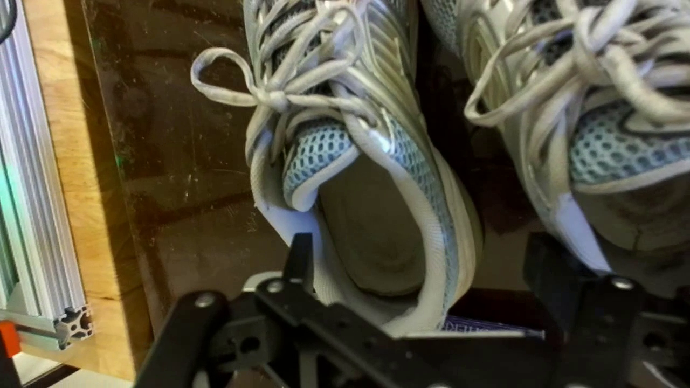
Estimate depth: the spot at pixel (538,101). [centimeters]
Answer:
Approx. 11.6 cm.
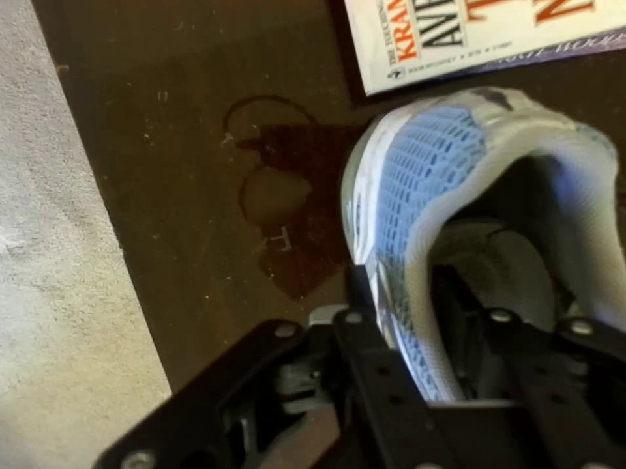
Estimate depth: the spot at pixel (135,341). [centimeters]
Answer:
Approx. 121.6 cm.
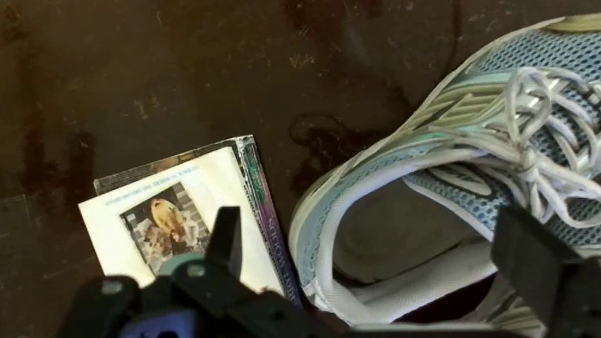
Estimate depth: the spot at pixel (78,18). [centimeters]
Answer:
Approx. 34.5 cm.
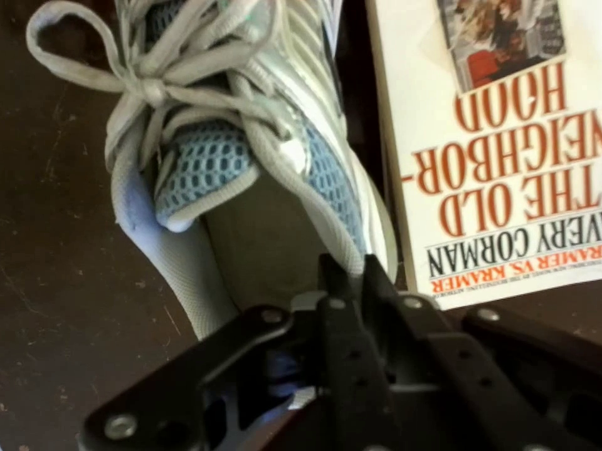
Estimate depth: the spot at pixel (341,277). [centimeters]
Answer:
Approx. 15.0 cm.
